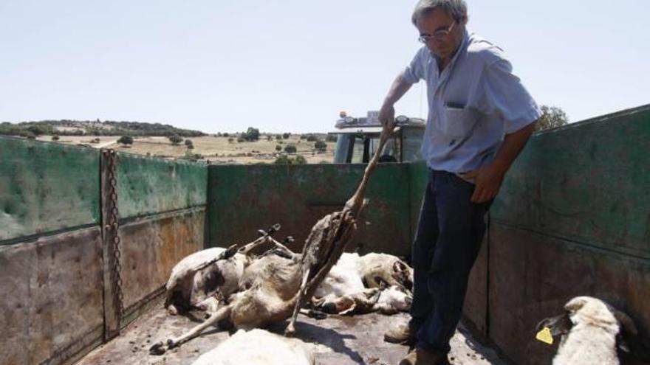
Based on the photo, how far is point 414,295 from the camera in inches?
141

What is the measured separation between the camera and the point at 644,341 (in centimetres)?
209

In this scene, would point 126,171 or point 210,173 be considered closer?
point 126,171

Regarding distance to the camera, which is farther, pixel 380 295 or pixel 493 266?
pixel 380 295

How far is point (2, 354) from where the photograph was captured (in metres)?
2.86

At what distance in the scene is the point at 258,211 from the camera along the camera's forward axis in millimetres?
7145

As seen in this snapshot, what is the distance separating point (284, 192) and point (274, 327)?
2.94 metres

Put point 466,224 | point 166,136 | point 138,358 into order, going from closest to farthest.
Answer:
point 466,224, point 138,358, point 166,136

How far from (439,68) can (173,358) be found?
2662mm

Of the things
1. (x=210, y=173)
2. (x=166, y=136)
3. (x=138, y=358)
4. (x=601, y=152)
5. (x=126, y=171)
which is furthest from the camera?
(x=166, y=136)

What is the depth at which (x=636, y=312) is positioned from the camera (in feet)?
7.13

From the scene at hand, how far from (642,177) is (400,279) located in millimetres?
3584

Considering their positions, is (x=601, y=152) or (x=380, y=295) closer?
(x=601, y=152)

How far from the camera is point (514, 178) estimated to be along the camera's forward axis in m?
3.53

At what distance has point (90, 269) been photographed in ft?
12.7

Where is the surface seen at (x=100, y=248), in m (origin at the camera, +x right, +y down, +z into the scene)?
(-1.69, 0.49, 4.03)

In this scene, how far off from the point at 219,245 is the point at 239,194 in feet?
2.40

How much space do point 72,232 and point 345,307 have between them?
8.13ft

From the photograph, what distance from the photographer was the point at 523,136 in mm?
2762

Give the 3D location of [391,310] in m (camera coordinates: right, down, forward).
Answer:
(0.61, 1.18, 4.92)

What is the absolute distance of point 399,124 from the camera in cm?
829

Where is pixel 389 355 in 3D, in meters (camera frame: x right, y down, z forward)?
(0.47, 1.25, 3.86)

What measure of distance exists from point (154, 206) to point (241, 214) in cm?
209
